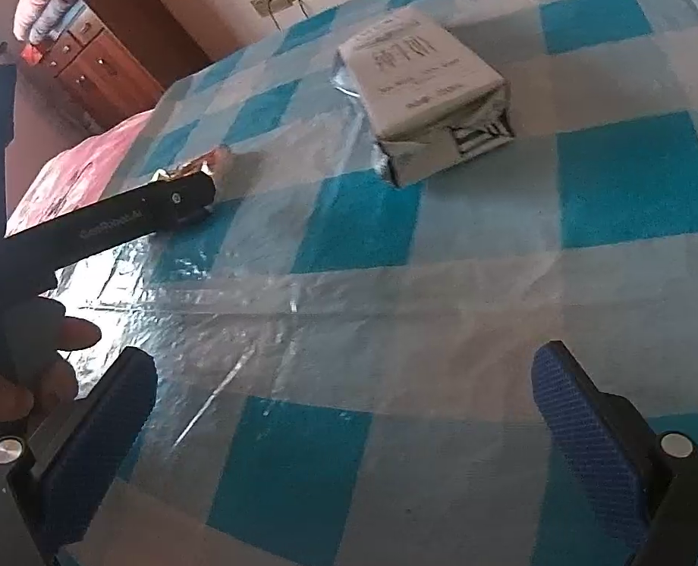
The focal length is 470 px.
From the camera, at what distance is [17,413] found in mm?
152

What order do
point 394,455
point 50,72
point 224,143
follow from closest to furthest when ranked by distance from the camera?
1. point 394,455
2. point 224,143
3. point 50,72

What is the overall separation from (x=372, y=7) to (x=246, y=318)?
261mm

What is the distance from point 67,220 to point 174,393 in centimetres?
9.0

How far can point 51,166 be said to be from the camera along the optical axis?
55.29 inches

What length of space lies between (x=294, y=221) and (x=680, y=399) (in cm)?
17.7

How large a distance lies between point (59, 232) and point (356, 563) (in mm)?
156

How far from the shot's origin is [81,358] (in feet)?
0.853

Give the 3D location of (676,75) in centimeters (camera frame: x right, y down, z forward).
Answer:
(13.5, -7.9, 14.2)

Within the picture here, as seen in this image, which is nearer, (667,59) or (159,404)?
(667,59)

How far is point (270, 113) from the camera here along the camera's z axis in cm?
29.9

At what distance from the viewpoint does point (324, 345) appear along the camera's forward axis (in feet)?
0.561

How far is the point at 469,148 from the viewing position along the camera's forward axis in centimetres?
17.5

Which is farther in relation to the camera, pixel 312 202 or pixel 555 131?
pixel 312 202

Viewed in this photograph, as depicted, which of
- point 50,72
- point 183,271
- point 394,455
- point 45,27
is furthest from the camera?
point 50,72

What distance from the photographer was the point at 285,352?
0.179 metres

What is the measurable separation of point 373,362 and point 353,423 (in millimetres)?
22

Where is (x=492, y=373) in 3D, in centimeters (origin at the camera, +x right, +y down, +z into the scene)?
(4.2, 2.8, 13.2)

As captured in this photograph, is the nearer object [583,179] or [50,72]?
[583,179]

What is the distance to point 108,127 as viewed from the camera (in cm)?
234.9

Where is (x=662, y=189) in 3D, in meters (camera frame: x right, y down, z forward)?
(0.104, -0.028, 0.127)

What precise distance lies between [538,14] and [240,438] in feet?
0.825

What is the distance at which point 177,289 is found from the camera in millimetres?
242
